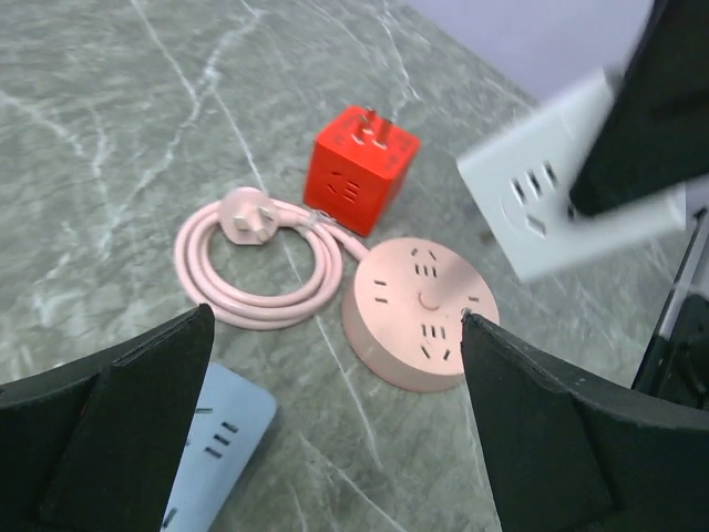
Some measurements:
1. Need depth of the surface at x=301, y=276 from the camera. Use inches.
Roughly 11.5 inches.
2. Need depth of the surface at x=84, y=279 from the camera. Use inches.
Roughly 9.6 inches.
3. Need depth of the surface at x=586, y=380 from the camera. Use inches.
Roughly 3.4 inches.
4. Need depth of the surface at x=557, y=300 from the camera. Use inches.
Roughly 13.9 inches.
